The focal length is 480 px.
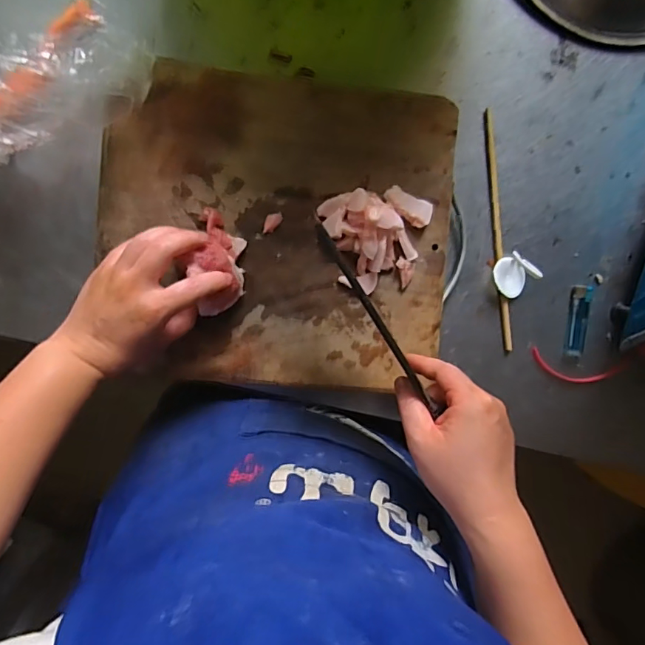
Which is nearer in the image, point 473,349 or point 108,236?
point 108,236

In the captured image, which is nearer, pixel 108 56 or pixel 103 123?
pixel 108 56

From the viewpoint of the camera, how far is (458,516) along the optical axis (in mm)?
341

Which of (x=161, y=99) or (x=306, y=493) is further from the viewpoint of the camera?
(x=161, y=99)

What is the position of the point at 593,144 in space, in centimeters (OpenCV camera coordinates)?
(30.8, -20.3, 54.1)

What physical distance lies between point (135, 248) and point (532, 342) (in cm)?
43.0

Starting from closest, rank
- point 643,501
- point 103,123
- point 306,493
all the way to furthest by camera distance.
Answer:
1. point 306,493
2. point 103,123
3. point 643,501

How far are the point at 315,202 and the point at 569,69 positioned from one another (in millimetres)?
327

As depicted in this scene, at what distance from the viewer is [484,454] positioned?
13.58 inches

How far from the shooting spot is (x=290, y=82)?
18.78 inches

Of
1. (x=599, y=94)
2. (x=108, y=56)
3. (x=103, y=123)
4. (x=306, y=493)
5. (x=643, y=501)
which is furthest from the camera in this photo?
(x=643, y=501)

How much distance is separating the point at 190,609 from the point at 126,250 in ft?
0.979

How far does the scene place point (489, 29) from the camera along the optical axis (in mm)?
519

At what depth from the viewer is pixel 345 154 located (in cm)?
48.7

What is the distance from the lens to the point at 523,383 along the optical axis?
0.558m

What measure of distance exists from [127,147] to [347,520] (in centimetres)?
39.3

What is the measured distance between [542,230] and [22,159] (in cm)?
55.6

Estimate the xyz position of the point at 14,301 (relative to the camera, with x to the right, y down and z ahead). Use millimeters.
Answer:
(-313, -22, 494)

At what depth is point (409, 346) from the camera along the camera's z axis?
0.511m

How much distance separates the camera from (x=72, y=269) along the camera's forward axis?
49.1 centimetres

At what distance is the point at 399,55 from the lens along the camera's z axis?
51.5cm

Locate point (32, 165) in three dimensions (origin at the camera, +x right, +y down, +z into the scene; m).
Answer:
(-0.289, -0.157, 0.483)

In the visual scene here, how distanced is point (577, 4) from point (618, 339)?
40.9 cm
